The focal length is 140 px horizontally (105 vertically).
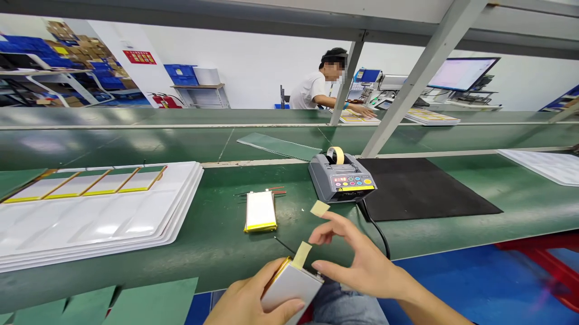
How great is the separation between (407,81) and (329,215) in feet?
1.674

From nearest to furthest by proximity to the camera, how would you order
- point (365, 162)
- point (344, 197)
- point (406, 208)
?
point (344, 197), point (406, 208), point (365, 162)

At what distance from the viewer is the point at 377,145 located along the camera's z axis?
56.2 centimetres

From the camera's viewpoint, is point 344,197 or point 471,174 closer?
point 344,197

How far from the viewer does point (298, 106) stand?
4.651 feet

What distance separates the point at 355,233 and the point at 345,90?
885 mm

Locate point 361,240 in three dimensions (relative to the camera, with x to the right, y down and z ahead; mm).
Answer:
(82, 132, 178)

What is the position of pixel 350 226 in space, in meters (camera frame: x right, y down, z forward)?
(0.073, 0.114, 0.189)

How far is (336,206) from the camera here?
39.1 cm

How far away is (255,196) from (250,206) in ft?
0.118

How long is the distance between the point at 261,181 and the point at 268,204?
0.151 meters

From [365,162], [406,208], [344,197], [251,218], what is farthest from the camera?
[365,162]

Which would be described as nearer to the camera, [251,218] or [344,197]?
[251,218]

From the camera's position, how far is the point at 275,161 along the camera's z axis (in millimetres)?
578

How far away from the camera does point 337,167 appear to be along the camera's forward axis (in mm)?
374

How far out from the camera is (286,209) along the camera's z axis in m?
0.394

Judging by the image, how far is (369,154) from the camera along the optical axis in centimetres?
60.6

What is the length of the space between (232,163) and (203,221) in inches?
10.67

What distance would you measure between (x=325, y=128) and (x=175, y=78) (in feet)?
10.175

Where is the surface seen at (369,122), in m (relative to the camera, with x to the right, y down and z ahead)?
(0.537, -0.380, 1.035)

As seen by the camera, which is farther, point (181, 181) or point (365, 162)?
point (365, 162)

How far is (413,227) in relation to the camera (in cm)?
37.6

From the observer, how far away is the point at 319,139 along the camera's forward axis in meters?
1.136
